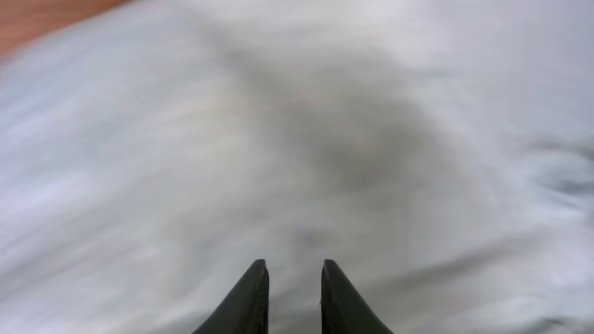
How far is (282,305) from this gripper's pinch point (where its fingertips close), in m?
0.053

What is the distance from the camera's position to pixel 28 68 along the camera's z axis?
3.97 inches

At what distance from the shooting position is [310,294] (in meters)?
0.143

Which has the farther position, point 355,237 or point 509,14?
point 509,14

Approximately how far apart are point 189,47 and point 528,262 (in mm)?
239

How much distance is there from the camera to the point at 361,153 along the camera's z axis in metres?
0.148

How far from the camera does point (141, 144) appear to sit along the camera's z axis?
4.50 inches

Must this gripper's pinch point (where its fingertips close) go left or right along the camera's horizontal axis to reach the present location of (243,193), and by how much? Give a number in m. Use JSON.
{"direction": "left", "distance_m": 0.022}

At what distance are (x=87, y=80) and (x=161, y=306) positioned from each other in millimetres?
91

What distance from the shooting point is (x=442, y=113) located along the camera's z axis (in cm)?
16.5

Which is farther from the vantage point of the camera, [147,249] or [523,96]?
[523,96]

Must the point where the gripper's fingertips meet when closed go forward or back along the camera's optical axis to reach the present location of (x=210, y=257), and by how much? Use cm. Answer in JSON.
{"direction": "forward", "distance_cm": 3.0}

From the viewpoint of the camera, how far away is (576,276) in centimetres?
21.8

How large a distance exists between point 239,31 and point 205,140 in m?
0.048

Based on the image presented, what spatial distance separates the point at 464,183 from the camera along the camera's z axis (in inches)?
6.84

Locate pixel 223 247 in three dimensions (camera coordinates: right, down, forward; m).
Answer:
(-0.032, 0.034, 0.127)

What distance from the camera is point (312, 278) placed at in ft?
0.469

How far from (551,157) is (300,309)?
0.637ft

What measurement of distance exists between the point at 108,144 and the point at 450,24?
177mm

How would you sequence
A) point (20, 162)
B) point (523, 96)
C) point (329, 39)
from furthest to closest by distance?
point (523, 96) → point (329, 39) → point (20, 162)

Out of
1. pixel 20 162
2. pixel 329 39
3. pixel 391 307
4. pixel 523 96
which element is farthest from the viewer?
pixel 523 96

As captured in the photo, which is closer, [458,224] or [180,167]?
[180,167]

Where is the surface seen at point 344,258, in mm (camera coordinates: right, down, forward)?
(23, 45, 148)

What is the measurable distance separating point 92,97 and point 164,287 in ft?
0.253

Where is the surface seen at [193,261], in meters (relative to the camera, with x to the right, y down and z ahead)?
(-0.043, 0.039, 0.123)

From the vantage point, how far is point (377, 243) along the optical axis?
155 millimetres

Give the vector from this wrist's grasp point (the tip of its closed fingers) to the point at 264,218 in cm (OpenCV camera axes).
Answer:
(-1.3, -1.1, 3.8)
